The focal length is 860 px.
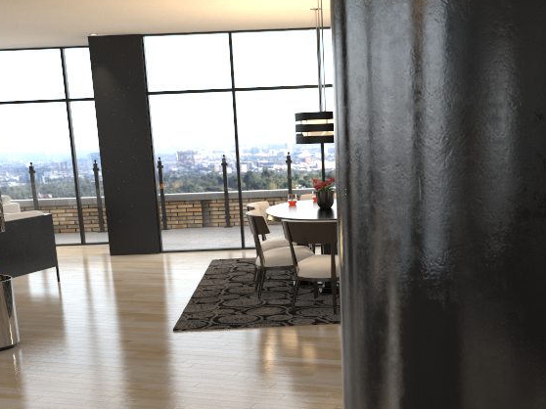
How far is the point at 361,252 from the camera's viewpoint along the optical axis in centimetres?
234

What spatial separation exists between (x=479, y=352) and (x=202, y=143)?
9426 millimetres

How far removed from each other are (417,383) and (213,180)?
30.7ft

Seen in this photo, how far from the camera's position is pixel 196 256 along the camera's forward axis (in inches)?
438

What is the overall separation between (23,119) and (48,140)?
0.43 m

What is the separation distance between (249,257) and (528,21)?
8581mm

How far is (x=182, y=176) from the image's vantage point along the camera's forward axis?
455 inches

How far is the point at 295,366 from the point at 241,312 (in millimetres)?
1814

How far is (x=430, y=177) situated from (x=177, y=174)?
9.47 meters

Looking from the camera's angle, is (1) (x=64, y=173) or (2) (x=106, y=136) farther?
(1) (x=64, y=173)

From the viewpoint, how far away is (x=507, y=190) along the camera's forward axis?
224 cm

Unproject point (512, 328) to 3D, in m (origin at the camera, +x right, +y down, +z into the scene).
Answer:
(0.64, 0.33, 2.28)

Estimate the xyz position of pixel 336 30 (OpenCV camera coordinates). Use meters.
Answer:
(0.17, -0.45, 2.36)

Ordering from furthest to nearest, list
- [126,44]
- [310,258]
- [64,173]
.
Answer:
[64,173]
[126,44]
[310,258]

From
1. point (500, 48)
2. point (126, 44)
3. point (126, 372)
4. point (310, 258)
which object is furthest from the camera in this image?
point (126, 44)

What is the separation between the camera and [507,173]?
2.24 metres

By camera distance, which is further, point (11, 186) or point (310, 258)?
point (11, 186)

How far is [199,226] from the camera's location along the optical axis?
11.6m

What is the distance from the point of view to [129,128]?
449 inches

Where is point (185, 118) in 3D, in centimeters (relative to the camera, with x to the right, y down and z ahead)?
(-111, -107, 1149)

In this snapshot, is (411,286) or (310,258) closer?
(411,286)

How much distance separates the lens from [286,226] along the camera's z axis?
7.40 meters

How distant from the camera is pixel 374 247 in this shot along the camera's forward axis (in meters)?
2.31
